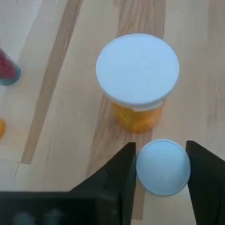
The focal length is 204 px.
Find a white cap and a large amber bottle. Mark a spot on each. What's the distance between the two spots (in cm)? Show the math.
White cap: pixel (163, 168), depth ~ 9.7 cm
Large amber bottle: pixel (137, 68), depth ~ 10.8 cm
Difference in the image plane ~ 5.2 cm
Depth difference = 10.8 - 9.7 = 1.1 cm
Total distance = sqrt(difference in the image plane**2 + depth difference**2) = sqrt(5.2**2 + 1.1**2) = 5.3 cm
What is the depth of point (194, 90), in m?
0.180
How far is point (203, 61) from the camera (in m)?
0.190
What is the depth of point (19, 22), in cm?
20.7
